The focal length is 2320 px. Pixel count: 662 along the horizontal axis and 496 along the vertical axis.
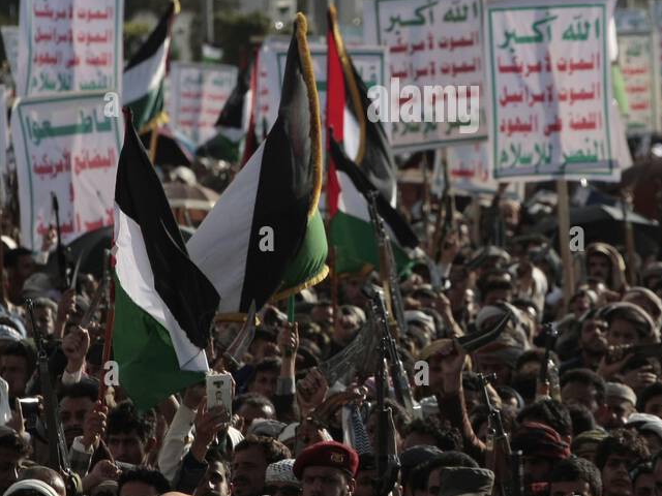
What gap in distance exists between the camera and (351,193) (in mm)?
11660

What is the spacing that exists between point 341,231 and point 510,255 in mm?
2612

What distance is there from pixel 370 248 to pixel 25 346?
2.86 meters

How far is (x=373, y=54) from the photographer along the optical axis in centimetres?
1527

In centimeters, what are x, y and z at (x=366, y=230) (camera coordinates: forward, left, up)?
(1163, -18, 9)

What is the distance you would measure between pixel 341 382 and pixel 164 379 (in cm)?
59

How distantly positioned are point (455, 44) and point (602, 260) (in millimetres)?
1806

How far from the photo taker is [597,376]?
881 cm

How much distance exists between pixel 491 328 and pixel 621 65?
10235mm

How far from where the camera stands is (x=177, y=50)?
4235 centimetres

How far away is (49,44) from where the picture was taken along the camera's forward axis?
49.3 feet

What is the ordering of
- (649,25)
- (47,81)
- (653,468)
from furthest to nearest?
(649,25) > (47,81) > (653,468)

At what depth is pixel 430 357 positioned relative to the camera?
8531 millimetres

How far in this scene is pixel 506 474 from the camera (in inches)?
243

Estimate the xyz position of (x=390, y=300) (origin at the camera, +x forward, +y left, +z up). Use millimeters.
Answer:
(9671, -247, -217)

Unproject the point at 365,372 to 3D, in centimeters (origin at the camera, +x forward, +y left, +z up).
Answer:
(765, -11, -41)

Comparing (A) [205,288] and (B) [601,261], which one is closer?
(A) [205,288]

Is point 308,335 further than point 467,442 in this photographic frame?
Yes

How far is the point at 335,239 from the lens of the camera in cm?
1154

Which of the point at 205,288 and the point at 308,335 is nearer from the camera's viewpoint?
the point at 205,288

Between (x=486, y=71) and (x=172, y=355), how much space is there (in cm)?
592

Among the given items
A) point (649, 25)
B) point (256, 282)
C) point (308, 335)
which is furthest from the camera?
point (649, 25)

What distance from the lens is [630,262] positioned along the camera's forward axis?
14.6m
